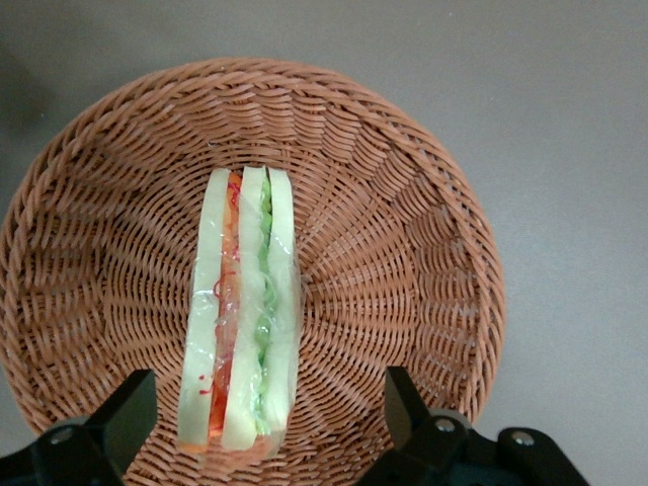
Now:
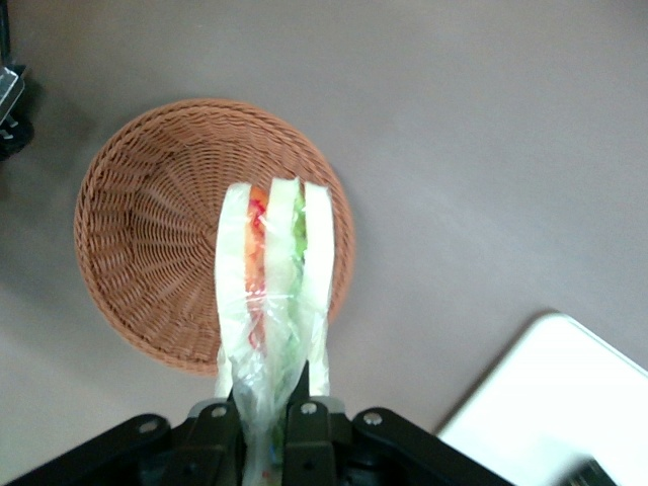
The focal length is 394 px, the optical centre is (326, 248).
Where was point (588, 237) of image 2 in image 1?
out of view
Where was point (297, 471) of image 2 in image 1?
on the gripper
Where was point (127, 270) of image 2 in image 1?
[89, 349]
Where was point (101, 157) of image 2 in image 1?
[53, 153]
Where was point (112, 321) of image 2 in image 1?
hidden
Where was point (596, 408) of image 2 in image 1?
out of view
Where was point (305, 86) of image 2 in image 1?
[416, 61]
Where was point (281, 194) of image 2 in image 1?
moved
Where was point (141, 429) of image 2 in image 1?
on the gripper
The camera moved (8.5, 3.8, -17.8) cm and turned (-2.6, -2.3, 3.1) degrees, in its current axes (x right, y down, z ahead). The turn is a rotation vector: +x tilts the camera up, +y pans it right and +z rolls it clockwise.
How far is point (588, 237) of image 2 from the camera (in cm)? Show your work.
Match in image 1: out of view, so can't triangulate
Depth ≈ 45.2 cm
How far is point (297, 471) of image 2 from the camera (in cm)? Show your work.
Match in image 1: it moves with the camera, so can't triangulate
Depth ≈ 8.3 cm
